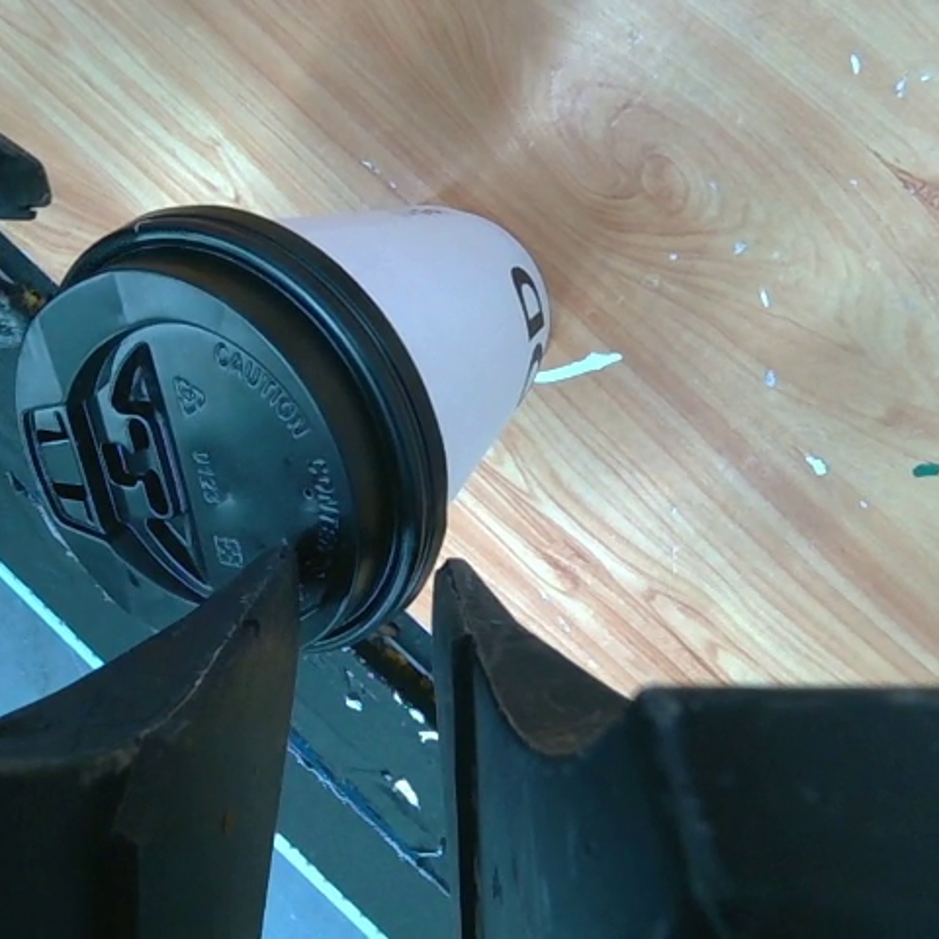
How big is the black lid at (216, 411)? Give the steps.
True size ≈ 8.5 cm
Opposite edges: (116, 234), (347, 643)
Size in pixels = √((347 − 116)² + (643 − 234)²) = 470 px
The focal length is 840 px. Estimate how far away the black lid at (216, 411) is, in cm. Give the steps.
Distance from the camera = focal length × true size ÷ size in pixels = 840 × 8.5 ÷ 470 = 15.2 cm
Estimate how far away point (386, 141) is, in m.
0.240
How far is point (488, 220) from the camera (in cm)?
23.5
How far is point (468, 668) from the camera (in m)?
0.094
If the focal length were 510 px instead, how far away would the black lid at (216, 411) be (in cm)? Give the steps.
Distance from the camera = focal length × true size ÷ size in pixels = 510 × 8.5 ÷ 470 = 9.2 cm
